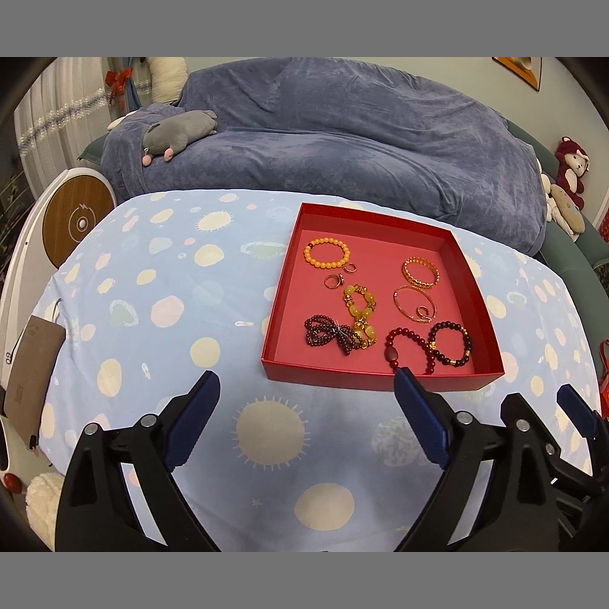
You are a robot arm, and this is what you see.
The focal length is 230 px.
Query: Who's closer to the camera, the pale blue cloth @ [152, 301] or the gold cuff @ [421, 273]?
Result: the pale blue cloth
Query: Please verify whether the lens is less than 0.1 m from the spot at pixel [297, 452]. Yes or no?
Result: no
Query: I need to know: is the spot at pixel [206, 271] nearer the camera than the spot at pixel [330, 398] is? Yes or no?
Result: no
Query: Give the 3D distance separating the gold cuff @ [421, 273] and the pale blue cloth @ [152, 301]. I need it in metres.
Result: 0.375 m
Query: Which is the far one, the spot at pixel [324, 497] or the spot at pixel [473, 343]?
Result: the spot at pixel [473, 343]
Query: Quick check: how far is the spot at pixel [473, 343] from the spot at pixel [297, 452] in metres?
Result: 0.236 m
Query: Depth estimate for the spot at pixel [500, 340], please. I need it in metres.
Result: 0.247 m
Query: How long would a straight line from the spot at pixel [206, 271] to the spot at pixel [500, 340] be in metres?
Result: 0.428 m
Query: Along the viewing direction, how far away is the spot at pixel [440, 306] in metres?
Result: 0.277 m
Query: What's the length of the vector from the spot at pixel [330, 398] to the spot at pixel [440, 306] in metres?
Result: 0.192 m
